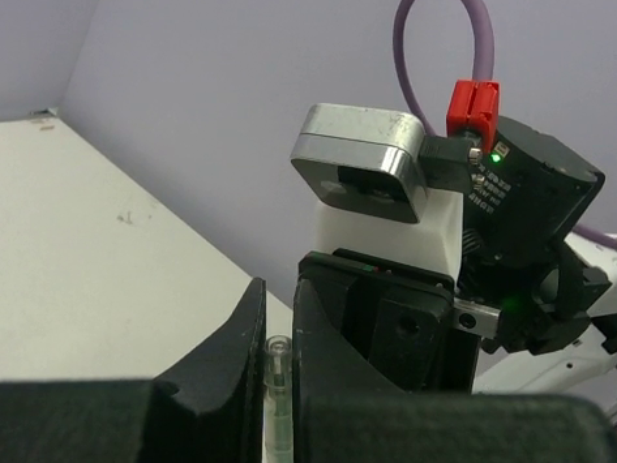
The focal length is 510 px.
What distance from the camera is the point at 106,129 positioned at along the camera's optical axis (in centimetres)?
91.0

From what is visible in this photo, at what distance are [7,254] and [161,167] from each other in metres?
0.338

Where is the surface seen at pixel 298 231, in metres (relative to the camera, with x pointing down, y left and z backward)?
(0.000, 0.017, -0.831)

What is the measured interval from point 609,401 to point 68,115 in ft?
3.286

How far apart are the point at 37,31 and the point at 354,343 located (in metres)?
0.814

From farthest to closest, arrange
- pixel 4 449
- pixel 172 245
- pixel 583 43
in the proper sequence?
pixel 172 245
pixel 583 43
pixel 4 449

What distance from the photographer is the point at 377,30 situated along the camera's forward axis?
70.5cm

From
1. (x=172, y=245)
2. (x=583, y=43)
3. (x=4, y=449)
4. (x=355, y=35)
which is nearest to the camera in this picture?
(x=4, y=449)

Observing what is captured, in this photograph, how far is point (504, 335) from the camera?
29.3 cm

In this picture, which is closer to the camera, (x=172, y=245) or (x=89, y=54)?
(x=172, y=245)

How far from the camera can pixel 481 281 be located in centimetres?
27.0

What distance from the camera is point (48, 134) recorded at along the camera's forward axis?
0.837 m

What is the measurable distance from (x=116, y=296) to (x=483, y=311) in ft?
1.803

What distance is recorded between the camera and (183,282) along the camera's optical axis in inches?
28.83

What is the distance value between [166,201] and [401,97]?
448mm

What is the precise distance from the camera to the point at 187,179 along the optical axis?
877mm

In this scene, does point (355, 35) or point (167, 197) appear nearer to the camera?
point (355, 35)

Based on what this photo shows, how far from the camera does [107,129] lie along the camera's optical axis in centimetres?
91.0

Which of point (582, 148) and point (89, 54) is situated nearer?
point (582, 148)

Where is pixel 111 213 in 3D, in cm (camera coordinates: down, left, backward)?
(-2.8, 29.8, -76.6)

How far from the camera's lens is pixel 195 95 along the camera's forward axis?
83.1 cm

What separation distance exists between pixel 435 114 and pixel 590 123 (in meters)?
0.196

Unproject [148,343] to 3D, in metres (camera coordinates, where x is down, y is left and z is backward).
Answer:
(0.135, 0.193, -0.610)
